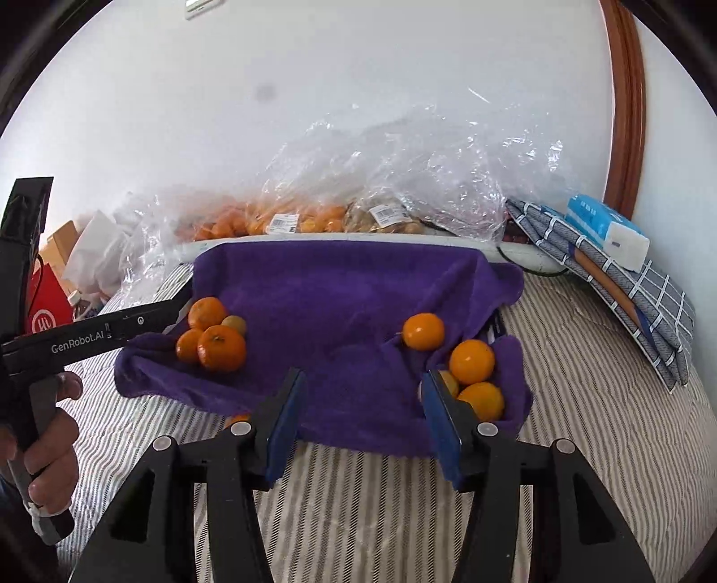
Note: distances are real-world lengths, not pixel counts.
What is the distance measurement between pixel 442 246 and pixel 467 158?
128 millimetres

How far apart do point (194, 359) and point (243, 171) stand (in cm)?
37.7

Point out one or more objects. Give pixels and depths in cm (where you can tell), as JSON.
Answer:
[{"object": "purple towel", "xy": [341, 292], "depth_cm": 28.4}, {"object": "tissue pack", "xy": [605, 233]}]

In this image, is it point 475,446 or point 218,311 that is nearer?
point 475,446

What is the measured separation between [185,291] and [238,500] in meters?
0.29

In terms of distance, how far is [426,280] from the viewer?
281mm

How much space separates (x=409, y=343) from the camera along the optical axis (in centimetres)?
21.4

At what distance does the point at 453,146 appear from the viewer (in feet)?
1.01

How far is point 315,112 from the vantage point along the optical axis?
37.0 cm

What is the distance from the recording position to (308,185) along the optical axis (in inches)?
16.13

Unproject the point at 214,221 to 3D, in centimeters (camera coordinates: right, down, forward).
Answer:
(-25.6, -14.4, 41.2)

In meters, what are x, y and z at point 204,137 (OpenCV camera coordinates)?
(-0.303, -0.320, 0.390)

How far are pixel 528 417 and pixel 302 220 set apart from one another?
1.185 ft

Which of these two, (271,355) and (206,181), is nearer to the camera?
(271,355)

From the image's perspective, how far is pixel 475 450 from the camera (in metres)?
0.07

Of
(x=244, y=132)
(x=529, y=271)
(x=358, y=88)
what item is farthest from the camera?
(x=244, y=132)

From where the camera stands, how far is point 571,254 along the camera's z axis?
0.813ft

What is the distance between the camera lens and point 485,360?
0.559 ft
